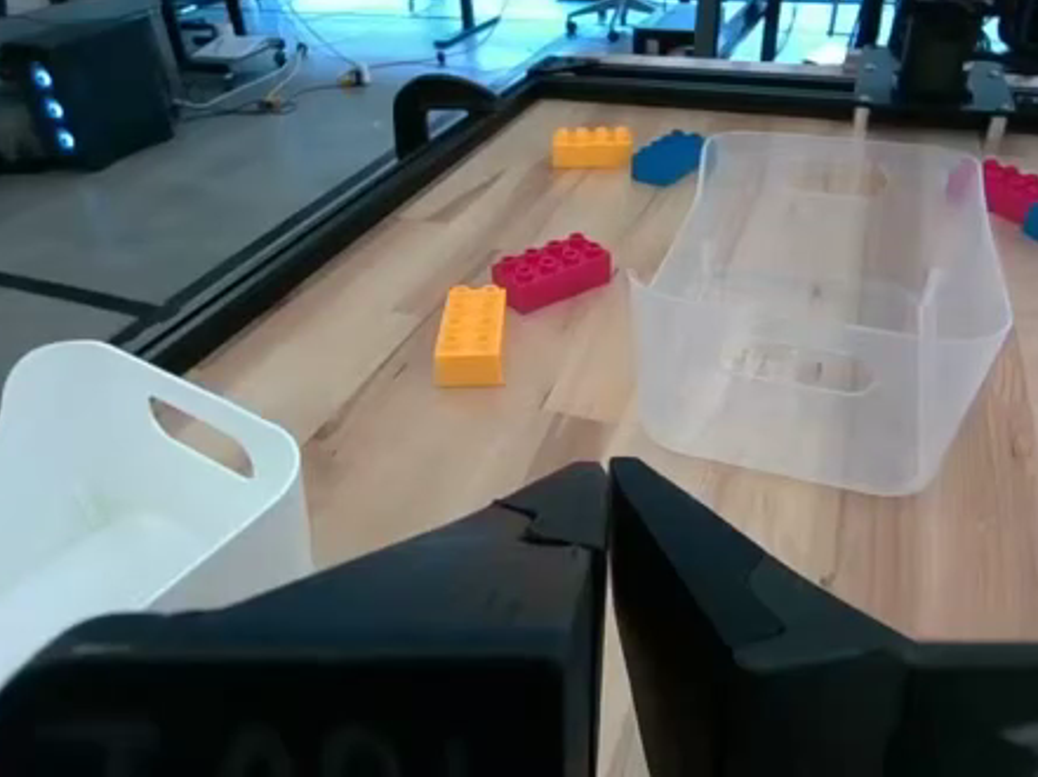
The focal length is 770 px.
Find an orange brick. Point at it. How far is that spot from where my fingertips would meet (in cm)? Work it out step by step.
Where the fingertips would meet: at (603, 493), depth ≈ 11.0 cm
Orange brick: at (469, 340), depth ≈ 38.0 cm
Ahead = object depth − fingertip depth = 38.0 − 11.0 = 27.0 cm
Right of the fingertips ≈ -4.2 cm
Down from the fingertips ≈ -2.9 cm
Distance = √(ahead² + right² + down²) = √(27.0² + (-4.2)² + (-2.9)²) = 27.5 cm
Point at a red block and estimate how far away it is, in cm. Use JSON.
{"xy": [554, 271], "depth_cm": 43.9}
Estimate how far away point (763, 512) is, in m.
0.301
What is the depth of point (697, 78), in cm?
76.2
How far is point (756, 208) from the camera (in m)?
0.538
